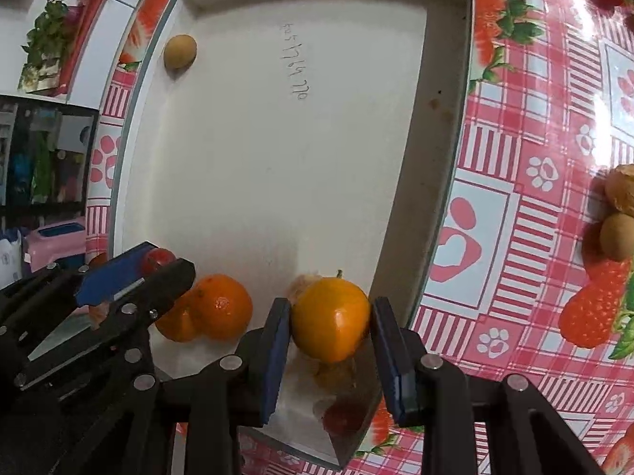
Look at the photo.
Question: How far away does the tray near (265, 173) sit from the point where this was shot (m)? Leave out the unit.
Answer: 0.167

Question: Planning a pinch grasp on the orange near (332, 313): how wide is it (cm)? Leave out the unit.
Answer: 2.8

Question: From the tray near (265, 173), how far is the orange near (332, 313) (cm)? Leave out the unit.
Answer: 9.9

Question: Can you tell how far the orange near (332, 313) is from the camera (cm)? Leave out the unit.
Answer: 10.0

